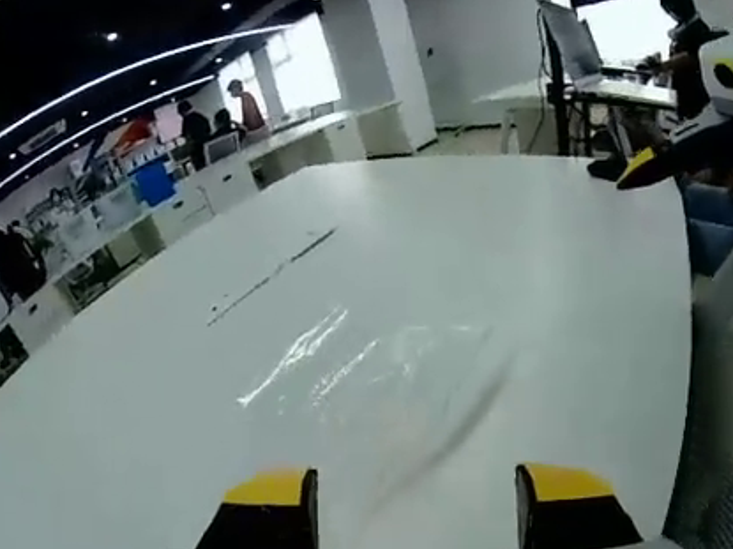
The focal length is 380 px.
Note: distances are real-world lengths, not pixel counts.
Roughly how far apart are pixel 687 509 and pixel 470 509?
16.1cm

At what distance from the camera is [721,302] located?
0.758 feet

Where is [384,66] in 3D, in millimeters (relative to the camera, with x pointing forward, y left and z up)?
(4149, -149, 2586)

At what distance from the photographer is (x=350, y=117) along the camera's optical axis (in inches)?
134.42

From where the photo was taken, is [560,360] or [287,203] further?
[287,203]

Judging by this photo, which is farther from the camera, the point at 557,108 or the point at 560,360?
the point at 557,108

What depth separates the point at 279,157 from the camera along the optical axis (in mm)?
3901

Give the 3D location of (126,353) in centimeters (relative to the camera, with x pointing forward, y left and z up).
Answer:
(55.2, 42.8, -12.9)

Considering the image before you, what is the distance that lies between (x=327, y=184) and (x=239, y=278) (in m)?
0.492

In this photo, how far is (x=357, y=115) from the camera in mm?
3484

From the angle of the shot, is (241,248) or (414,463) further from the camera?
(241,248)

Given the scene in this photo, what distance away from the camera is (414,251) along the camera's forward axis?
0.546m

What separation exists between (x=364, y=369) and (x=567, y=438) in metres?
0.202

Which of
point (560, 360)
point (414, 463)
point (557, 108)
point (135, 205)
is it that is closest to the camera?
point (414, 463)

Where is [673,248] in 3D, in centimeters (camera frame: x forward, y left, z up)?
(36.5, -39.3, 4.2)

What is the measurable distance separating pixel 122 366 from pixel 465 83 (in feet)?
17.178

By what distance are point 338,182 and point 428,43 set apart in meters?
4.777

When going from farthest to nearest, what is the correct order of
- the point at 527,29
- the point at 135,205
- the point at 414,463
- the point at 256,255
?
1. the point at 527,29
2. the point at 135,205
3. the point at 256,255
4. the point at 414,463

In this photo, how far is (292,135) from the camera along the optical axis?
3.445 m

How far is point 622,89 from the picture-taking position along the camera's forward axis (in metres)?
0.702

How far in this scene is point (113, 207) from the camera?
2345 millimetres

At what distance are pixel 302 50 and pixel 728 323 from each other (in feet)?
22.174

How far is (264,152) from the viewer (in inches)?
117.08
